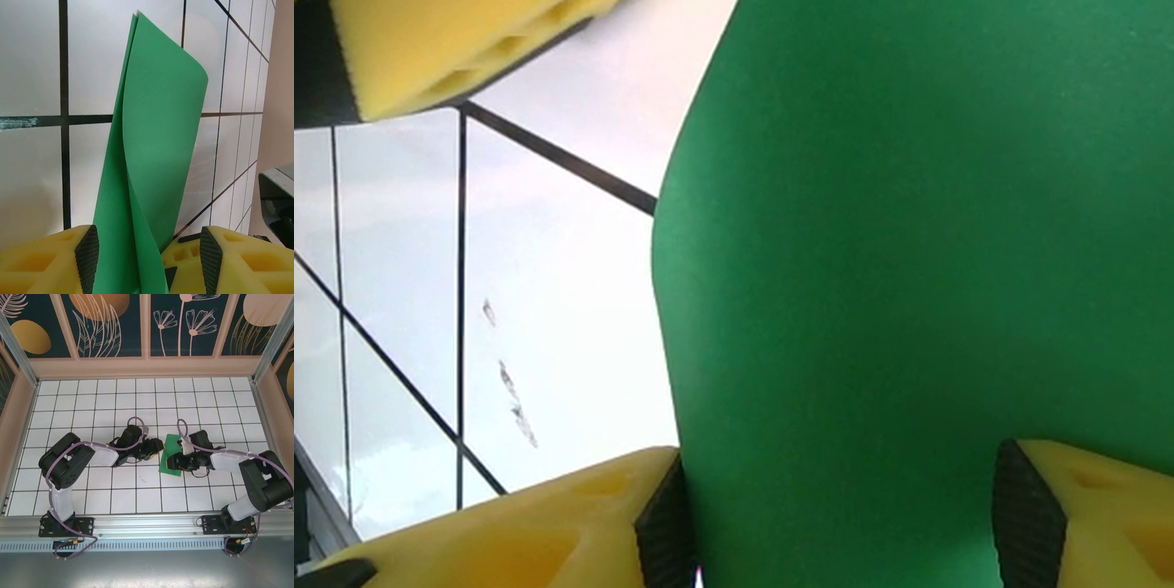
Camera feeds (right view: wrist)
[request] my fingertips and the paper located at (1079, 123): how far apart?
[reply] Approximately 2.0 inches.
